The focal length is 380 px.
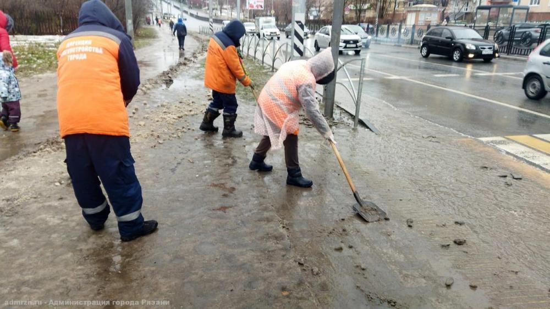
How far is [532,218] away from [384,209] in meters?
1.42

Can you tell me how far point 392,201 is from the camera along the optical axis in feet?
13.2

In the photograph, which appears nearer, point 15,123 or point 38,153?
point 38,153

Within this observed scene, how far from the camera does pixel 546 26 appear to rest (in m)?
19.0

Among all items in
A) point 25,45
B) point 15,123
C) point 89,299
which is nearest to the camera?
point 89,299

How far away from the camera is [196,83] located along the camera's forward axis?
1034cm

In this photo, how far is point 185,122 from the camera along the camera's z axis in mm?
6547

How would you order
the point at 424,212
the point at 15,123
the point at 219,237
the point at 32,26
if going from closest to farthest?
the point at 219,237 < the point at 424,212 < the point at 15,123 < the point at 32,26

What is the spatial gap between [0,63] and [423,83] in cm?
1026

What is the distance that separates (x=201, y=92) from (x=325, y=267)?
7.04m

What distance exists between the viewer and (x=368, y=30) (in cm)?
3916

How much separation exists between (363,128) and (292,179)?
2823 millimetres

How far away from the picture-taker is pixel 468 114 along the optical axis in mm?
7820

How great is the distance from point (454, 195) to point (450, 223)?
69cm

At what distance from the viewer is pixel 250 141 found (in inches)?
227

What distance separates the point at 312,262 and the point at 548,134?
585 centimetres

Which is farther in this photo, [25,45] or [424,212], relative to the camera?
[25,45]

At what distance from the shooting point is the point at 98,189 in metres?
3.00

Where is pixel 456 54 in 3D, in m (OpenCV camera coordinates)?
(7.92, -4.36, 16.62)

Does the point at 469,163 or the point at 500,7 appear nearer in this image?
the point at 469,163

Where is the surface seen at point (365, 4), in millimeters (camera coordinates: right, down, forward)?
(12441, -20723, 52438)

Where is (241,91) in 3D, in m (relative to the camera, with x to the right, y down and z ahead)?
(-0.84, -1.55, 9.42)

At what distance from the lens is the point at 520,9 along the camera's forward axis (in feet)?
85.9
